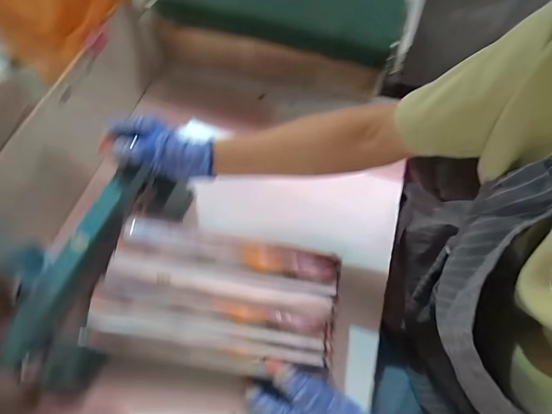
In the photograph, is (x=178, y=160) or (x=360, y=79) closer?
(x=178, y=160)

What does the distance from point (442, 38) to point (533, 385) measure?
1.02 metres

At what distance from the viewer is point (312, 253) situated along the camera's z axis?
0.42 meters

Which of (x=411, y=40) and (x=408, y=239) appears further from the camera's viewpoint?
(x=408, y=239)

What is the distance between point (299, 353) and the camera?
0.37 meters

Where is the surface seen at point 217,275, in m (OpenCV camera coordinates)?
(-0.070, 0.082, 0.385)

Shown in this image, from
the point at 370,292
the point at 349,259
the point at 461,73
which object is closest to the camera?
the point at 461,73

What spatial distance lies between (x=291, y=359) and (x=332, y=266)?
4.80 inches

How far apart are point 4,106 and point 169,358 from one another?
105.5cm

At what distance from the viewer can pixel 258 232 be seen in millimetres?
540

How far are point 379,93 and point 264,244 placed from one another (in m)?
0.39

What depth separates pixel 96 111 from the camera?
0.59m

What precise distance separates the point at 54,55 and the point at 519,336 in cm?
82.5

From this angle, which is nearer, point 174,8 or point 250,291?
point 250,291

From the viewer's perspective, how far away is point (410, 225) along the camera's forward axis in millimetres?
511

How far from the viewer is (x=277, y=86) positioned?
598mm

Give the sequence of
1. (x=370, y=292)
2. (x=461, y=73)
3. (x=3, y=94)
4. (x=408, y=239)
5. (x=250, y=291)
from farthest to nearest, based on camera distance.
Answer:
(x=3, y=94), (x=408, y=239), (x=370, y=292), (x=250, y=291), (x=461, y=73)

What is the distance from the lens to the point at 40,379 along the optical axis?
1.157ft

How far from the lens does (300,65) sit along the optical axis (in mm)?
548

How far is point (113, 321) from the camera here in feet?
1.18

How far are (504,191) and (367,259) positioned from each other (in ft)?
1.10

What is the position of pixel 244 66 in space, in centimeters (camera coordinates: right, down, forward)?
(-5.8, -25.4, 58.7)

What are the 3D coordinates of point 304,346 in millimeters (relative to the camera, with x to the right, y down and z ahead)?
(32, 160, 371)
